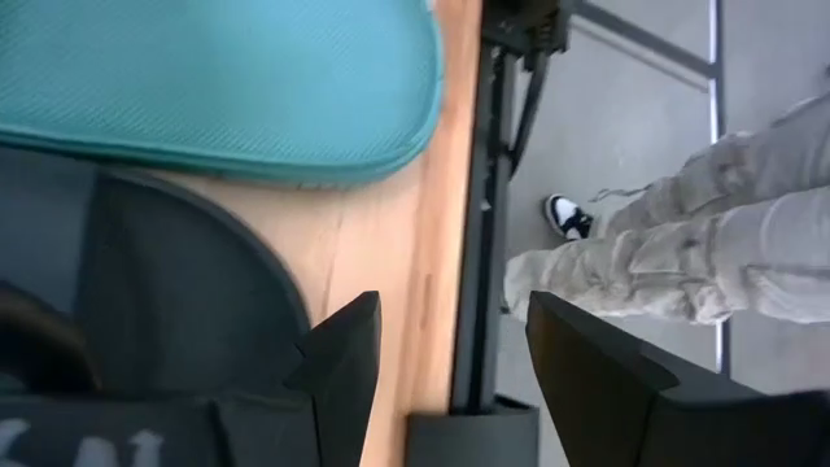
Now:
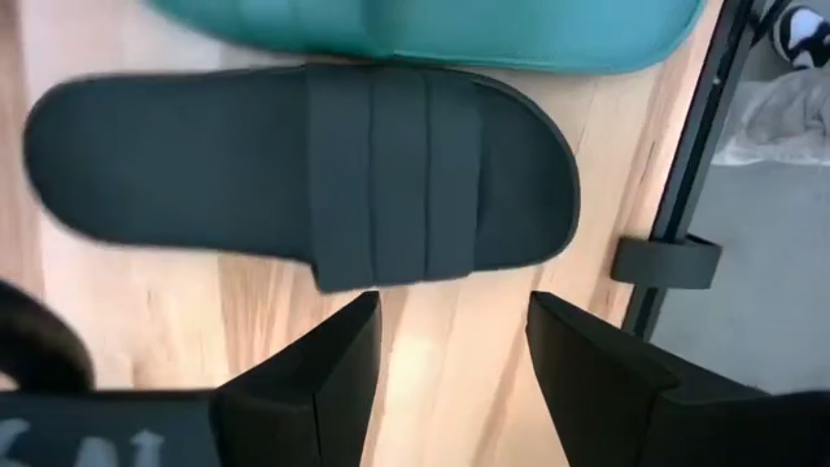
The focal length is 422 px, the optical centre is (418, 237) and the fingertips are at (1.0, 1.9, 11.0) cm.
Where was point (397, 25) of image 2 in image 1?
out of view
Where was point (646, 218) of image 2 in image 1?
[438, 383]
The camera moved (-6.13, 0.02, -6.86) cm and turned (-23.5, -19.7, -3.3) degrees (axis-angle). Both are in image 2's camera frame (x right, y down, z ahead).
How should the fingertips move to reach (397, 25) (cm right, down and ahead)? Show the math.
Same point in image 1: out of view, so can't triangulate
Estimated depth ≈ 17.1 cm
Right of the camera = (x - centre x) * depth / focal length = (397 - 418) * 17.1 / 422 = -0.9 cm
Down from the camera = (y - centre y) * depth / focal length = (25 - 237) * 17.1 / 422 = -8.6 cm
Offset = (right, down, depth) - fingertips = (-0.9, -8.6, 17.1) - (1.0, 1.9, 11.0) = (-1.9, -10.5, 6.1) cm
If I closed now, would that point be between the fingertips? no
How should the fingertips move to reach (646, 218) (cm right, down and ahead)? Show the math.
Same point in image 1: (438, 383)
Lens distortion: small
Without the rotation = (438, 383) rotated by (23.5, 19.7, 3.3) degrees = (585, 212)
Shift in x = 585 - 646 = -61 px
Pixels from centre = 585 - 418 = 167 px
Depth = (focal length * move right - pixels from centre * move ahead) / shift = (422 * (-6.13) - 167 * (-6.86)) / (-61) = (-2586.86 - (-1145.62)) / (-61) = -1441.24 / (-61) = 23.6 cm
Right of the camera ≈ 12.9 cm
Down from the camera ≈ -1.1 cm
Offset = (right, down, depth) - fingertips = (12.9, -1.1, 23.6) - (1.0, 1.9, 11.0) = (11.9, -3.0, 12.6) cm
If I closed now, would that point be between the fingertips? no
